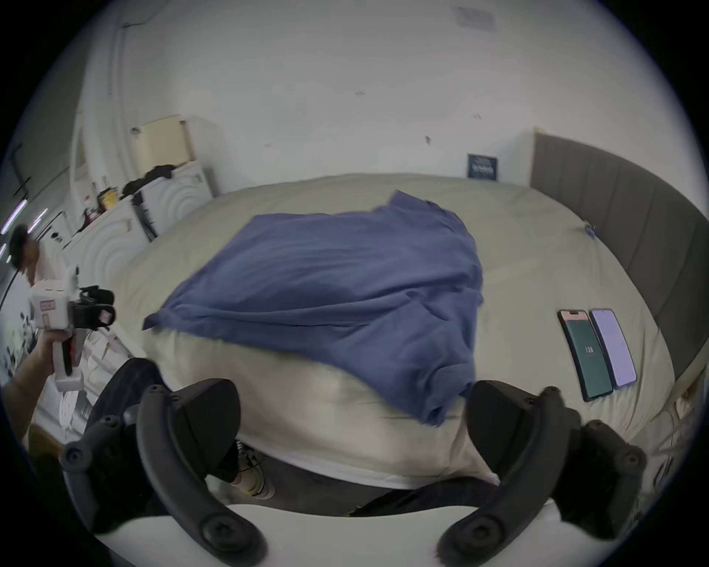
line length the surface at column 180, row 320 to the surface at column 335, row 199 = 0.60 metres
camera range to the surface at column 180, row 320 = 0.32 metres
the surface at column 358, row 193 distance to camera = 0.72 metres
distance from camera to the surface at column 418, row 384 = 0.19 metres
camera-to-surface at column 335, row 199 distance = 0.70 metres
the surface at column 240, row 200 depth estimate = 0.98 metres
camera distance difference the surface at column 317, row 254 vs the surface at column 223, row 376 = 0.16 metres
